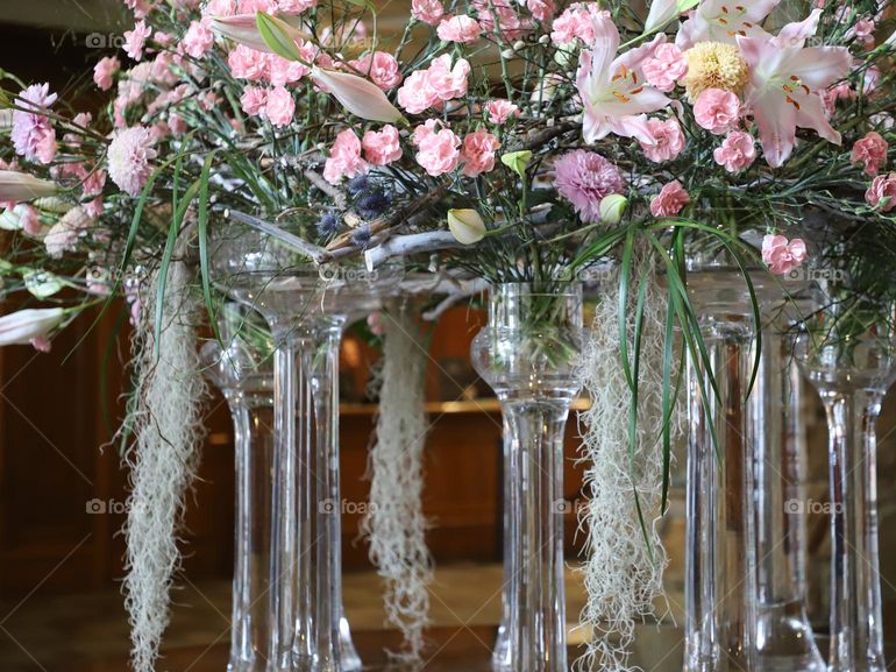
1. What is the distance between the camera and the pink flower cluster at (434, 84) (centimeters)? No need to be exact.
184 cm
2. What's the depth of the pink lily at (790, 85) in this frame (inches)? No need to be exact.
71 in
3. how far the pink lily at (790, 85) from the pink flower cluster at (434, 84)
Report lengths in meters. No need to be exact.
0.34 m
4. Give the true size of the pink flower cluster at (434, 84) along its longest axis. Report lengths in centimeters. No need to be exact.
8 cm
